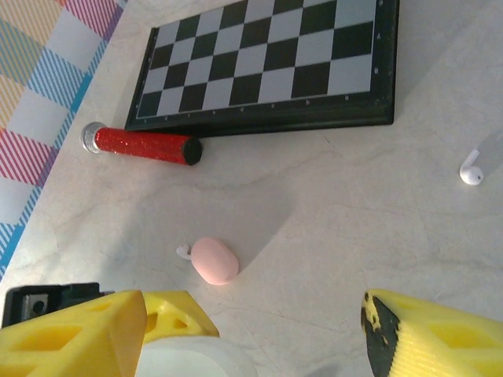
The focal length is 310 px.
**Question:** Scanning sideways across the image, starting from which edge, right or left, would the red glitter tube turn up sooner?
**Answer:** Left.

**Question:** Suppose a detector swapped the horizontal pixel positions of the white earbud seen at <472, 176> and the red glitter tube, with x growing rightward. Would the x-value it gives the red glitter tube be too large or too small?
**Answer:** Too large.

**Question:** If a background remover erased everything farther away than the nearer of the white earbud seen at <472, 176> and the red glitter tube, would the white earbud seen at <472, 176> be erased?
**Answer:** No.

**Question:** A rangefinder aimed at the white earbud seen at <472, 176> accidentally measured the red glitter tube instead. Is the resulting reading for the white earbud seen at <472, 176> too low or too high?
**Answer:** Too high.

